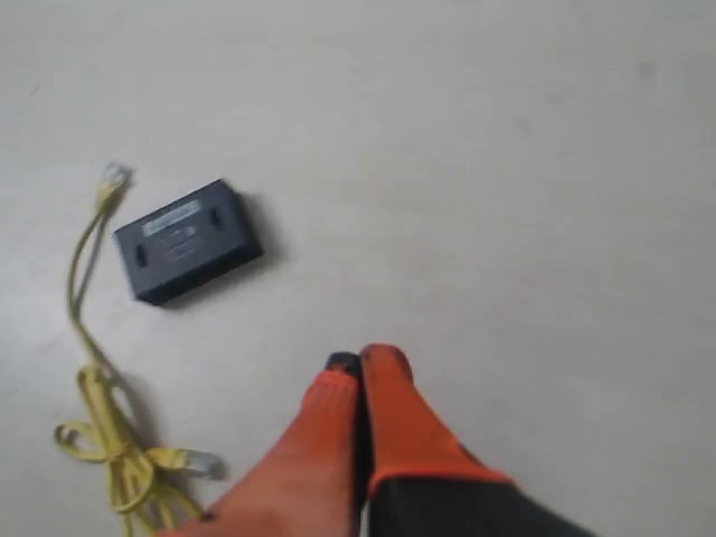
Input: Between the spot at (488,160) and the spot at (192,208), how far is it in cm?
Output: 19 centimeters
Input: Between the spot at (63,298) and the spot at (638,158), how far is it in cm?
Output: 38 centimeters
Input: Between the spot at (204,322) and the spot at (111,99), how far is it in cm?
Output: 20 centimeters
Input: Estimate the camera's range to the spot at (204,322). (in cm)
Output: 35 centimeters
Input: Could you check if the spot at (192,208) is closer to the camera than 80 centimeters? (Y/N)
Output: Y
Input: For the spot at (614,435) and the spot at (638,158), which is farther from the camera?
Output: the spot at (638,158)
